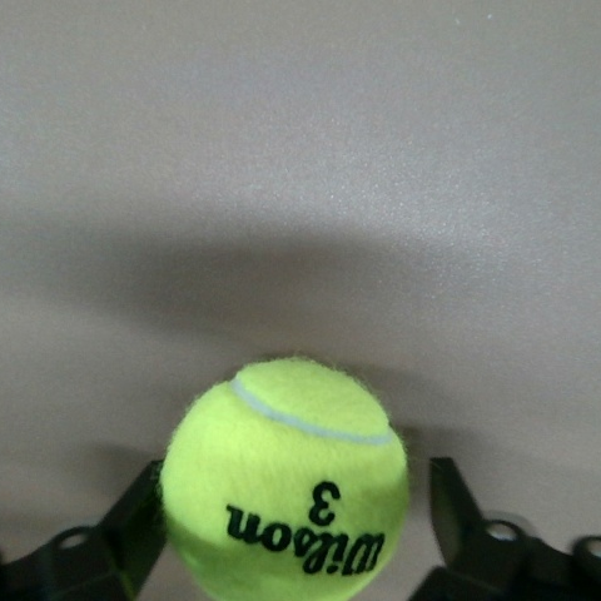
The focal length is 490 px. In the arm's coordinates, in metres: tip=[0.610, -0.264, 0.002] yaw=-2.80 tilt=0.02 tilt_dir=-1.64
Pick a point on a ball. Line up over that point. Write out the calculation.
Ball: pixel (287, 462)
Spot straight below the gripper: (302, 478)
Gap right in the image ≈ 0.000 m
Gap up in the image ≈ 0.029 m
Image right, in the arm's axes = (cos(yaw), sin(yaw)) = (cos(-2.80), sin(-2.80)) = (-0.942, -0.335)
Image up, in the arm's axes = (-sin(yaw), cos(yaw)) = (0.335, -0.942)
Move = gap right × image right + gap up × image up = 0.000 × (-0.942, -0.335) + 0.029 × (0.335, -0.942) = (0.010, -0.027) m
New position = tip + move = (0.610, -0.264) + (0.010, -0.027) = (0.620, -0.291) m
Length of the move = √(0.010² + (-0.027)²) = 0.029 m
Lined up before moving (within 0.02 m)? 0.029 ≥ 0.02, so no
